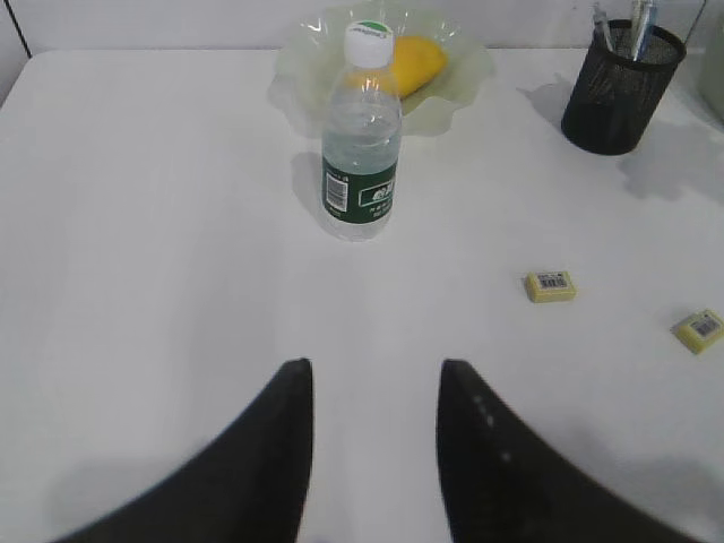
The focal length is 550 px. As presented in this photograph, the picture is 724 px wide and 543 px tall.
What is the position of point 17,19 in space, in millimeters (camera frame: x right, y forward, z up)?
(-371, 604, 249)

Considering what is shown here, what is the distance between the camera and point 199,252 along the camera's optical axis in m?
0.45

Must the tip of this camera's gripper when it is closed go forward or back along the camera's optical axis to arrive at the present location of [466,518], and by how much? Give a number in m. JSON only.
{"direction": "back", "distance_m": 0.027}

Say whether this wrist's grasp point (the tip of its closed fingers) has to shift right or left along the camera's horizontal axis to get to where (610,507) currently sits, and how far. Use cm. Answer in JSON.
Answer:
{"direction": "right", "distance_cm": 2.7}

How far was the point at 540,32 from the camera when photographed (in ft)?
2.21

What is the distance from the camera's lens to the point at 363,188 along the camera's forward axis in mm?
419

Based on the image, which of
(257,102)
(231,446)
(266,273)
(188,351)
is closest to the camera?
(231,446)

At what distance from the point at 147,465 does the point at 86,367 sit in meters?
0.09

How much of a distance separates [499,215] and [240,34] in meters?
0.37

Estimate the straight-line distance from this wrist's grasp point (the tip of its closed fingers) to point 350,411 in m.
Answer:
0.26

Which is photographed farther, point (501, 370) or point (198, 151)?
point (198, 151)

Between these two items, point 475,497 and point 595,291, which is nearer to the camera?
point 475,497

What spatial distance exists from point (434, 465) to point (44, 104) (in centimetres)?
51.2

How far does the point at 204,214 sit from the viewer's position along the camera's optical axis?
1.569 feet

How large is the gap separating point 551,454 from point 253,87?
581 mm

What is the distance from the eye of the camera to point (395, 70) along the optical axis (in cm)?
54.5

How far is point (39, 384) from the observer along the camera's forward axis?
1.209 ft

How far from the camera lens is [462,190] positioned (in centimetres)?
51.2

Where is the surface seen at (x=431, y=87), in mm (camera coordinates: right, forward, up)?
(73, 590, 172)

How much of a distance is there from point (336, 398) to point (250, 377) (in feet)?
0.20

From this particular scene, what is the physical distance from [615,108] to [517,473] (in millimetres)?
520

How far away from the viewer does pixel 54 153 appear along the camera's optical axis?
0.52 metres

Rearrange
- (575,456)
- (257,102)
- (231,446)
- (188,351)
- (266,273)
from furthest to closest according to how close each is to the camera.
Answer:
(257,102), (266,273), (188,351), (575,456), (231,446)

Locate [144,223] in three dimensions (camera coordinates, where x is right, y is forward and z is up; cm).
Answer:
(-18.2, 46.8, 2.3)

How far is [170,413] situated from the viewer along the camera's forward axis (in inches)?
14.16

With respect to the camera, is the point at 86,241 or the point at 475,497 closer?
the point at 475,497

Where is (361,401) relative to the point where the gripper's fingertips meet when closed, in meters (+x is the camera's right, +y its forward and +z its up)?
(-0.003, 0.251, -0.065)
